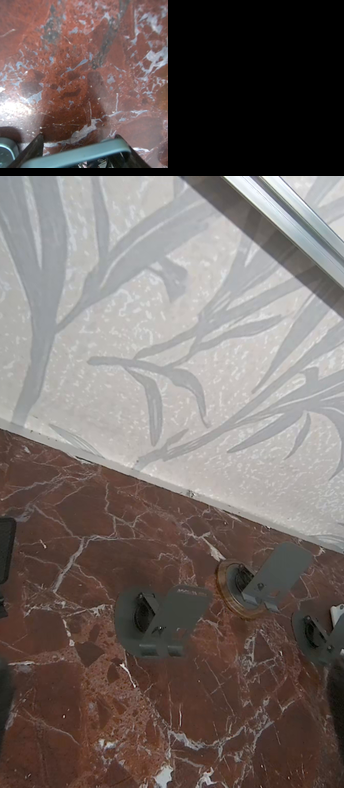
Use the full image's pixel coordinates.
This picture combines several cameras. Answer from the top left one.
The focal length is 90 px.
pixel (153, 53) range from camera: 9 cm
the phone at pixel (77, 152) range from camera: 6 cm
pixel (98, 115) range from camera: 10 cm
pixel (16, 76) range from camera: 7 cm
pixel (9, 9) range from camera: 6 cm
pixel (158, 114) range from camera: 12 cm
